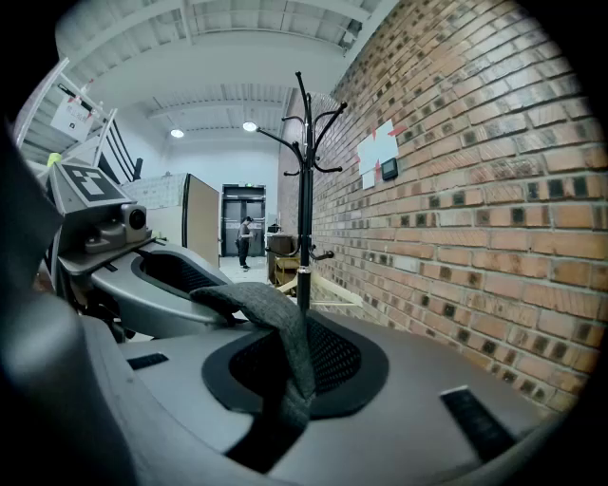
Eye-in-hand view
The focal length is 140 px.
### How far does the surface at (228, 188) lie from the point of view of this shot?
4.131 meters

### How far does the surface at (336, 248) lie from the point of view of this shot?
1.081 meters

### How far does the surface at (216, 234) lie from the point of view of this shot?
1.929 meters

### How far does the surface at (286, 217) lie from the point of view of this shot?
3.057 meters

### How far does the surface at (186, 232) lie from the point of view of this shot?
1.314 meters

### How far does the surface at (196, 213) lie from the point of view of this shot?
1.460 meters

